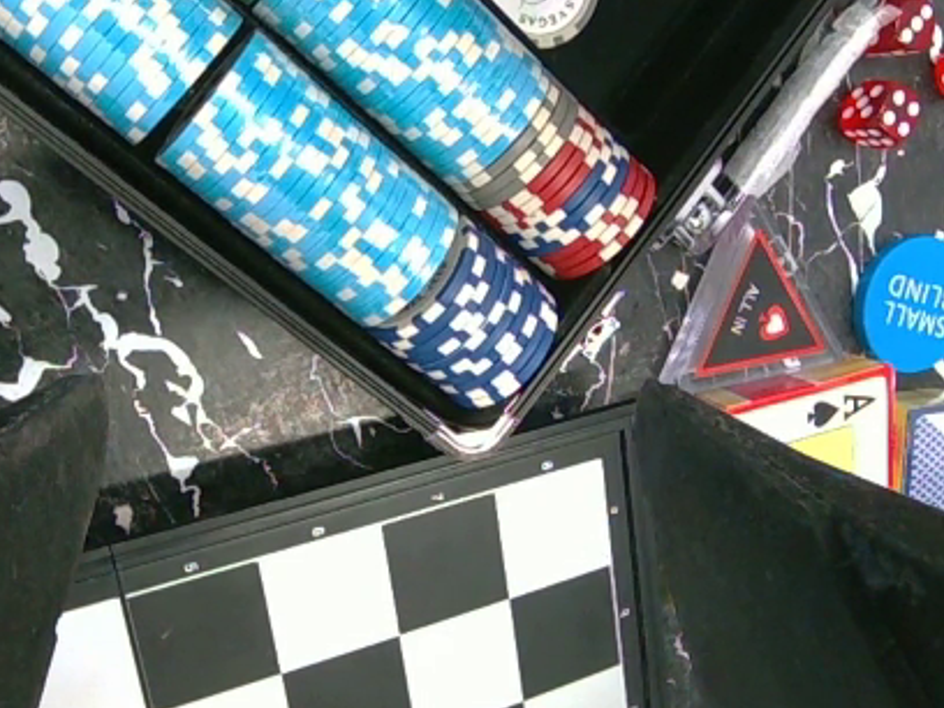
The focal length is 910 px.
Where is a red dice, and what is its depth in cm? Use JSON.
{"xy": [878, 112], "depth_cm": 29.3}
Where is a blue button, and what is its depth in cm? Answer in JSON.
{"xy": [915, 297], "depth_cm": 32.4}
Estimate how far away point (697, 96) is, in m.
0.253
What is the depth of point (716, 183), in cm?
29.3
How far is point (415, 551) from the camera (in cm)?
26.0
